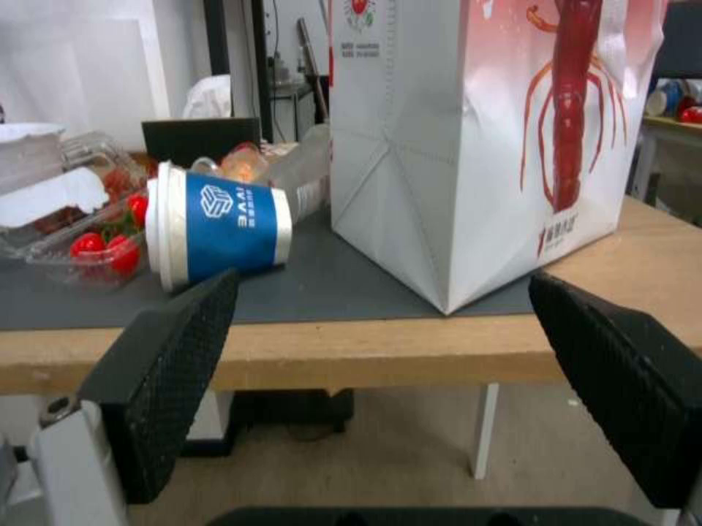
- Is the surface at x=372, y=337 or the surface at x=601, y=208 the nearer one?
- the surface at x=372, y=337
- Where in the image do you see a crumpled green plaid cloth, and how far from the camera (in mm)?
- no crumpled green plaid cloth in view
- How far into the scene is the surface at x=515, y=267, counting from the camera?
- 291 mm
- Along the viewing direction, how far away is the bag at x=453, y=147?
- 233 mm
